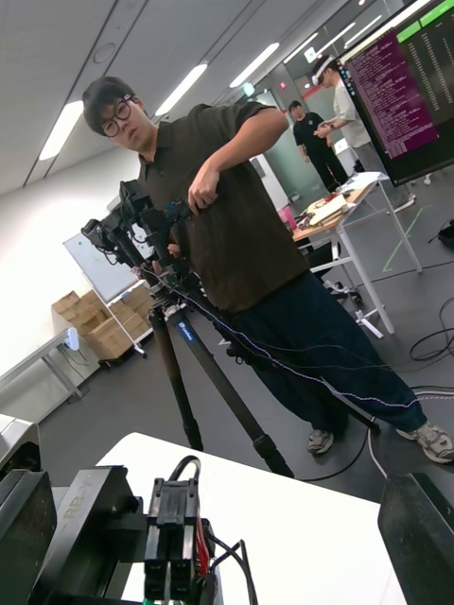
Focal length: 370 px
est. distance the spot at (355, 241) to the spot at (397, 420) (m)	2.9
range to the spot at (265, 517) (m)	0.6
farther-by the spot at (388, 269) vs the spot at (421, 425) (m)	1.5
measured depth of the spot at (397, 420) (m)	1.3
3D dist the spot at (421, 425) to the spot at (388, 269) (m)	1.7
